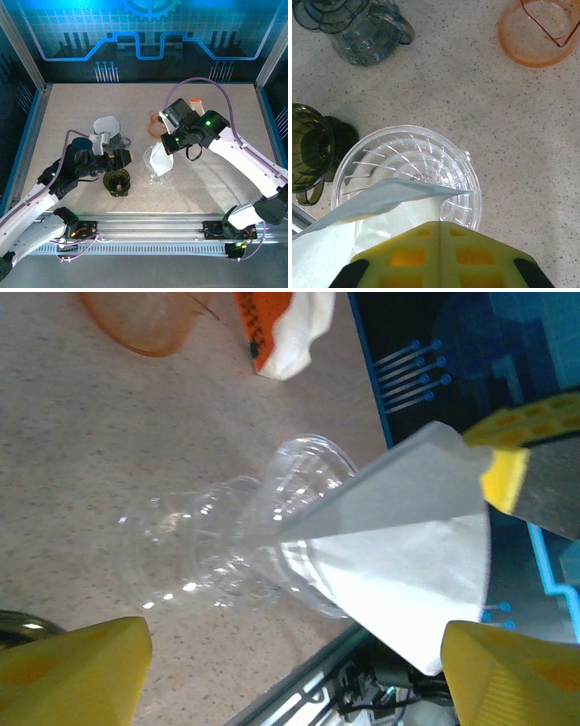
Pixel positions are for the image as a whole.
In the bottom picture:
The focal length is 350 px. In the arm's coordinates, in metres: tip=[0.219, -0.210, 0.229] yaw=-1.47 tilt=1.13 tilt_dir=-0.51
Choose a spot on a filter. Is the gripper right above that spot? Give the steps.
Filter: pixel (408, 554)
Spot straight below the gripper: (35, 635)
Offset right in the picture ≈ 0.089 m
Offset up in the picture ≈ 0.039 m
Picture right, in the arm's axes = (cos(yaw), sin(yaw)) = (cos(-1.47), sin(-1.47)) = (0.101, -0.995)
Picture up, in the arm's axes = (-sin(yaw), cos(yaw)) = (0.995, 0.101)
Move = offset right × picture right + offset up × picture up = 0.089 × (0.101, -0.995) + 0.039 × (0.995, 0.101) = (0.048, -0.085) m
Goal = tip + move = (0.219, -0.210) + (0.048, -0.085) = (0.267, -0.295) m
Length of the move = √(0.048² + (-0.085)²) = 0.098 m
Lined up (within 0.02 m)? 0.098 ≥ 0.02, so no
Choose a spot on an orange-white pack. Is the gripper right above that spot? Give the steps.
Orange-white pack: pixel (281, 328)
Spot straight below the gripper: (35, 635)
Offset right in the picture ≈ 0.149 m
Offset up in the picture ≈ 0.339 m
Picture right, in the arm's axes = (cos(yaw), sin(yaw)) = (cos(-1.47), sin(-1.47)) = (0.101, -0.995)
Picture up, in the arm's axes = (-sin(yaw), cos(yaw)) = (0.995, 0.101)
Move = offset right × picture right + offset up × picture up = 0.149 × (0.101, -0.995) + 0.339 × (0.995, 0.101) = (0.352, -0.114) m
Goal = tip + move = (0.219, -0.210) + (0.352, -0.114) = (0.571, -0.324) m
Length of the move = √(0.352² + (-0.114)²) = 0.370 m
Lined up (within 0.02 m)? 0.370 ≥ 0.02, so no
